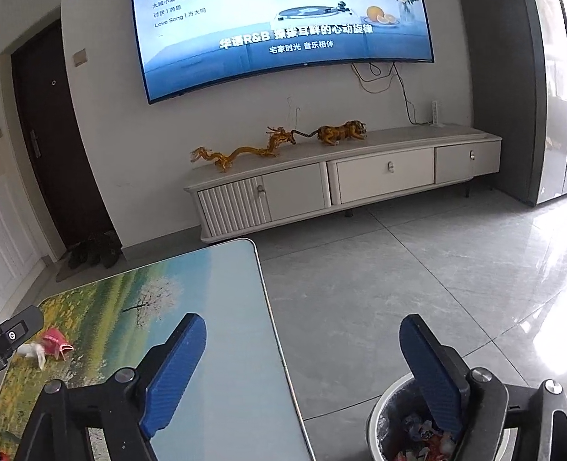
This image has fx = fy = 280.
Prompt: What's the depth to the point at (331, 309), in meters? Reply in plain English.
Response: Seen from the camera, the point at (331, 309) lies at a depth of 0.950 meters.

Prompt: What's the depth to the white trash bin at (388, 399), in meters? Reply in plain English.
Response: Seen from the camera, the white trash bin at (388, 399) lies at a depth of 0.389 meters.

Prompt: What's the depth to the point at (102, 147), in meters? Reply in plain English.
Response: Seen from the camera, the point at (102, 147) lies at a depth of 1.261 meters.

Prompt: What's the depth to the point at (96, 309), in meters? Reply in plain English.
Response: Seen from the camera, the point at (96, 309) lies at a depth of 0.433 meters.

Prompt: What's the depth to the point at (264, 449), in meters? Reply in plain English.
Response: Seen from the camera, the point at (264, 449) lies at a depth of 0.201 meters.

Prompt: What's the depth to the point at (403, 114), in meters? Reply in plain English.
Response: Seen from the camera, the point at (403, 114) lies at a depth of 1.469 meters.

